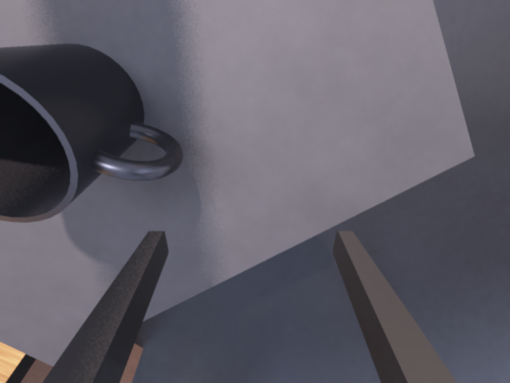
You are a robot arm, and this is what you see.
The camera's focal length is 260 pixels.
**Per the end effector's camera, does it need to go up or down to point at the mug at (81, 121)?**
up

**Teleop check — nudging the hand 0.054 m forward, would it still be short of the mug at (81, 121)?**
no

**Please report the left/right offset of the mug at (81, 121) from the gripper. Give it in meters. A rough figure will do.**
left by 0.07 m

